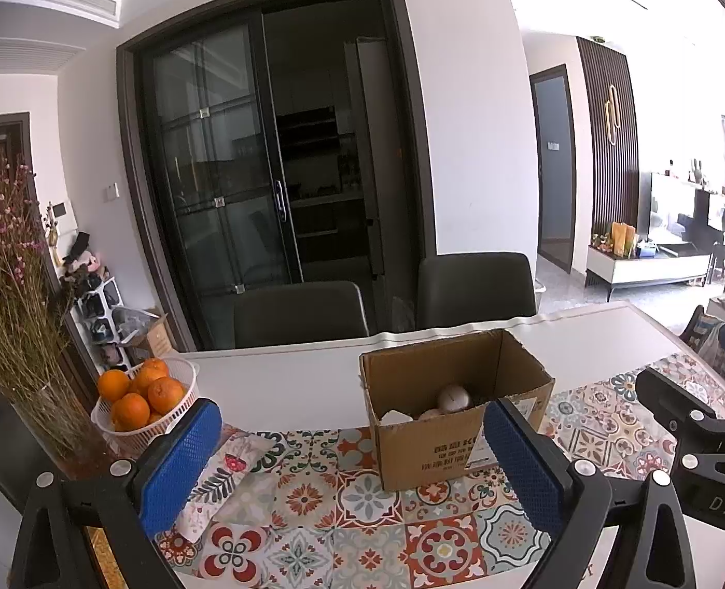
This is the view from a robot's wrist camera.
Pixel (263, 359) lies at roughly 73.2 cm from the camera.
Pixel (406, 360) is at a depth of 46.1 cm.
Comparing pixel (502, 454) with pixel (556, 252), the nearer to the camera is pixel (502, 454).
Along the camera's viewing axis, pixel (351, 204) is 328.1 cm out.
